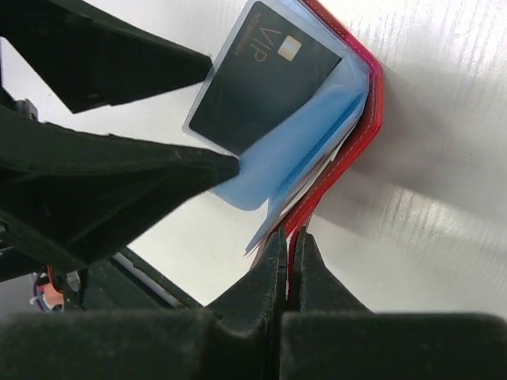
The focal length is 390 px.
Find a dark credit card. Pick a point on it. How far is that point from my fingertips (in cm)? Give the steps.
Where the fingertips would meet: at (295, 242), depth: about 14.9 cm
Dark credit card: at (274, 67), depth: about 20.4 cm
Forward = object depth - fingertip depth = 20.4 - 14.9 = 5.5 cm
Right of the fingertips: about -1.3 cm
Down from the fingertips: about -8.3 cm
Total distance = sqrt(forward^2 + right^2 + down^2) = sqrt(5.5^2 + (-1.3)^2 + (-8.3)^2) = 10.0 cm
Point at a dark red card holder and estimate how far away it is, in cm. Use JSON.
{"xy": [305, 203], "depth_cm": 16.2}
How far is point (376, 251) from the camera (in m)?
0.219
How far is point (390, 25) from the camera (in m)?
0.194
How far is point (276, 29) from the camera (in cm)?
19.5
